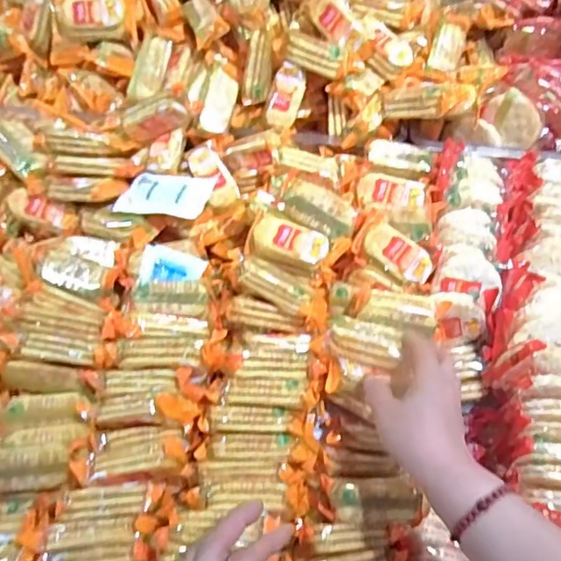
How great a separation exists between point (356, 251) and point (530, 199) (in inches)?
8.12

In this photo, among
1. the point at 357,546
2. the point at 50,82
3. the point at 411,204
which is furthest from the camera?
the point at 50,82

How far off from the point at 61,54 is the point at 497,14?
524 mm

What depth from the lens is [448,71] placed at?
630 millimetres

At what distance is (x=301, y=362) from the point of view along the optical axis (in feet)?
1.57

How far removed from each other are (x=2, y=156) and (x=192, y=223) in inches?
8.57

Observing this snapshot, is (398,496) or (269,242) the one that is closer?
(398,496)

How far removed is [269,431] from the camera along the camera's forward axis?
1.488ft

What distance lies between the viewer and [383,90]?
64.3 centimetres

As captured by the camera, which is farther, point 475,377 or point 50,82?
point 50,82

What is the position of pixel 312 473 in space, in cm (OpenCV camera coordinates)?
(3.0, 17.9, 47.6)

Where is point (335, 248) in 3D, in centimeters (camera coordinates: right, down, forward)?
(5.6, -3.0, 53.0)

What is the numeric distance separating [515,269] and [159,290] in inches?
13.92

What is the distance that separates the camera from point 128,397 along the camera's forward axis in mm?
472

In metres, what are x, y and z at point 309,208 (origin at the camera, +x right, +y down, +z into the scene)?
(0.031, -0.072, 0.548)

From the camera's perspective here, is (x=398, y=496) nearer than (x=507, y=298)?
Yes

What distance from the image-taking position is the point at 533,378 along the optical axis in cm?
46.5

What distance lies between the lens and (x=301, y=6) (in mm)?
636

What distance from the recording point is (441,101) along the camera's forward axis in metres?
0.57

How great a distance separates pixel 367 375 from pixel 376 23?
424mm

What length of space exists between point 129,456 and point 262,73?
434mm

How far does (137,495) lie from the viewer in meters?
0.43

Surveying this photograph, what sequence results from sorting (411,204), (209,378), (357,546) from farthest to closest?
1. (411,204)
2. (209,378)
3. (357,546)
